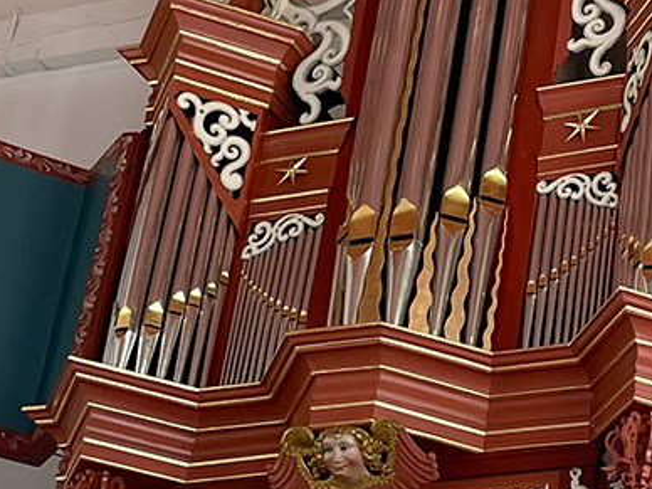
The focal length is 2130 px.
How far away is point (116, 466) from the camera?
7.20 m

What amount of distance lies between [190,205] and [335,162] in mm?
548

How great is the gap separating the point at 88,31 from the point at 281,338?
3298mm

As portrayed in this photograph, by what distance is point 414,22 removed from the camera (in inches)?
303

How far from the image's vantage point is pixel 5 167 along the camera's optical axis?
8.71 meters

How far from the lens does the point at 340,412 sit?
21.9 ft

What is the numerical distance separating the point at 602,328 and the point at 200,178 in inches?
77.6

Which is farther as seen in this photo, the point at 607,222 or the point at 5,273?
the point at 5,273

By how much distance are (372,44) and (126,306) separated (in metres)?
1.33

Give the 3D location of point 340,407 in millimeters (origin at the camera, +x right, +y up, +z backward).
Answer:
(46, -507, -6676)

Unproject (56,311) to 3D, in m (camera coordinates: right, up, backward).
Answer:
(-1.05, -0.26, -8.46)

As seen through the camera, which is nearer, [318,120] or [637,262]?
[637,262]

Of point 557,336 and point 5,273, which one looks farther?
point 5,273

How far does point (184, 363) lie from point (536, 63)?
5.37 ft

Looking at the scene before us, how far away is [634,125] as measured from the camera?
23.2 ft

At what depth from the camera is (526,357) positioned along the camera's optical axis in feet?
22.1

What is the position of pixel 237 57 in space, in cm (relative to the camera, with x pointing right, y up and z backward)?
(-33, 70, -808)

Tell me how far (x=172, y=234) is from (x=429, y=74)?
1093 mm

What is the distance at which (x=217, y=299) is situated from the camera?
24.9ft

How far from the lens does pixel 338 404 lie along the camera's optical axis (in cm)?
668

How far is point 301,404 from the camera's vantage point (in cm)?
686
